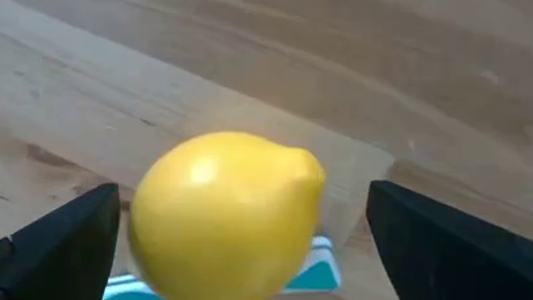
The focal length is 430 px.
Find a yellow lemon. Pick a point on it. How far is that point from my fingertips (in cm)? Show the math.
Where the fingertips would meet: pixel (252, 195), depth ~ 10.9 cm
Yellow lemon: pixel (224, 211), depth ~ 9.4 cm
Forward = object depth - fingertip depth = 9.4 - 10.9 = -1.5 cm
Right of the fingertips ~ -0.8 cm
Down from the fingertips ~ 0.1 cm
Straight-line distance = sqrt(forward**2 + right**2 + down**2) = sqrt((-1.5)**2 + (-0.8)**2 + 0.1**2) = 1.7 cm
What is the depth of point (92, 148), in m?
0.139
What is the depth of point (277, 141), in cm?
12.3
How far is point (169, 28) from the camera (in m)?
0.119
